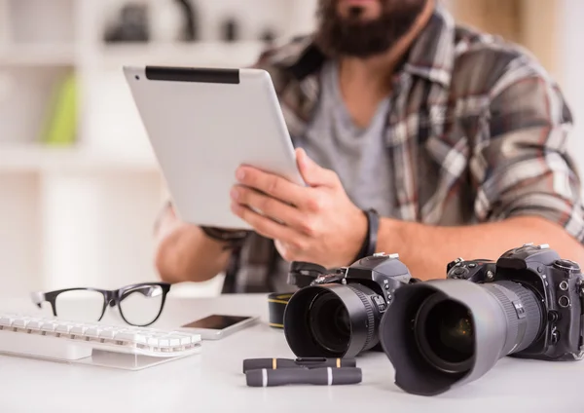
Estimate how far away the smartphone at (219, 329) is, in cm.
98.4
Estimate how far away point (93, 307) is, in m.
1.098
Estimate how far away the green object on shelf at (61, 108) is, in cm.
295.3
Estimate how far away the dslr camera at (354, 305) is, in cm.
79.5
